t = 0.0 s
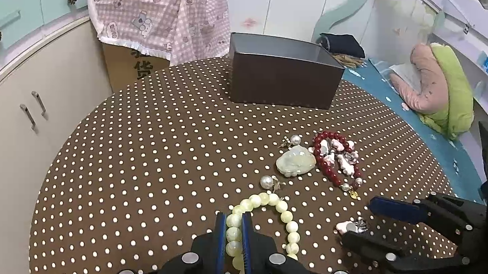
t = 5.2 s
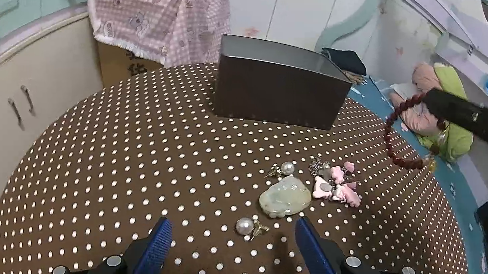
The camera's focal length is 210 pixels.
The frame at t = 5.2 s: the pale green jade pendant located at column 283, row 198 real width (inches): 1.1
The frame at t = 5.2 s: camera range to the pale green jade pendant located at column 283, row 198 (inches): 5.8
